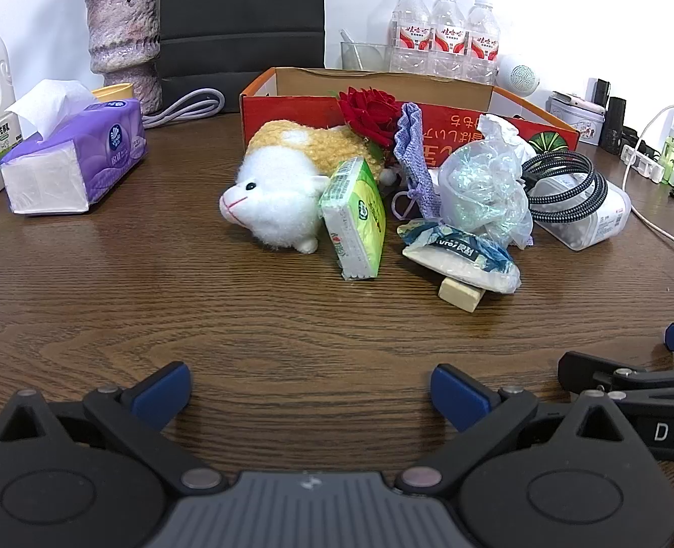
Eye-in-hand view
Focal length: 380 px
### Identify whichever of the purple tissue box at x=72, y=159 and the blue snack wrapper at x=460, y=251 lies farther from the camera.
purple tissue box

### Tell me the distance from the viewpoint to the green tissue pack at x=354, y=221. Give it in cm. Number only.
18.9

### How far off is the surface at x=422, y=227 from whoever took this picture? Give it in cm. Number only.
21.5

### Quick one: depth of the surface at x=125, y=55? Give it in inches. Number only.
17.6

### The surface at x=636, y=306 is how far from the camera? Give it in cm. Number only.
20.5

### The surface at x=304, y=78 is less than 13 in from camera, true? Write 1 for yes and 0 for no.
0

